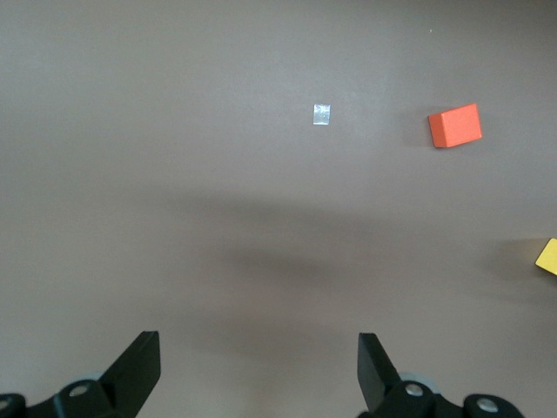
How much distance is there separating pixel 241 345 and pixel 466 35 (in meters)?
0.611

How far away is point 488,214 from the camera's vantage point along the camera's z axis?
53.4 centimetres

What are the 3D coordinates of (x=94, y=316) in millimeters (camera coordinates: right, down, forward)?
(-340, 189, 609)

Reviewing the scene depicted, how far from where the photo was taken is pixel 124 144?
54.0cm

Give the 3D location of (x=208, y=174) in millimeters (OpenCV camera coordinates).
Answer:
(-117, -61, 544)

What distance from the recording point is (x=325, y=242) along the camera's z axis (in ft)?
1.827

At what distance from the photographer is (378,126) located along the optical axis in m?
0.515

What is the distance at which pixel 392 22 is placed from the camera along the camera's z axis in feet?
1.586

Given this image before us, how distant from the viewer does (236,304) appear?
588mm

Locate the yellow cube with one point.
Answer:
(548, 256)

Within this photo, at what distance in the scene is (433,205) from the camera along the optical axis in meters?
0.535

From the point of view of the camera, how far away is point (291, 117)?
20.43 inches

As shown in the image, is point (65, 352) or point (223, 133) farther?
point (65, 352)

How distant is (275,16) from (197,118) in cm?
19.0

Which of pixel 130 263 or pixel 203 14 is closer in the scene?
pixel 203 14

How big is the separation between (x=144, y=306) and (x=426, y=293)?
491 millimetres

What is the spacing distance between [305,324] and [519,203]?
399mm

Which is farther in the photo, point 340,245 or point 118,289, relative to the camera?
point 118,289
